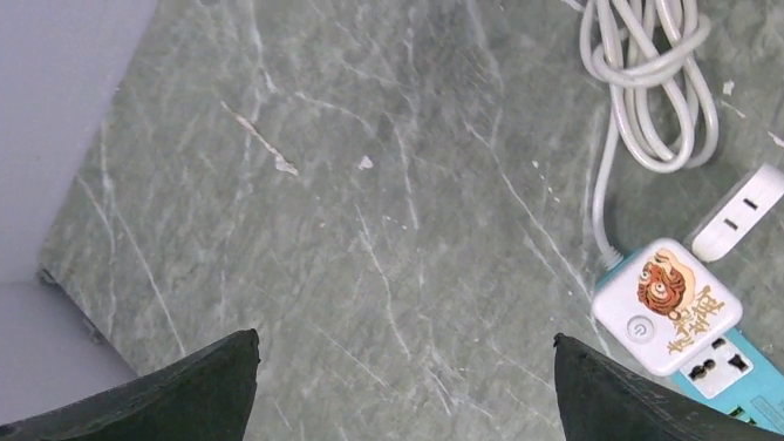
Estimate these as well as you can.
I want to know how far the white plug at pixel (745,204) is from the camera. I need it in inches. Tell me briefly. About 9.7 inches from the camera.
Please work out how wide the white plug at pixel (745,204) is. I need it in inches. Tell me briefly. It measures about 0.8 inches.
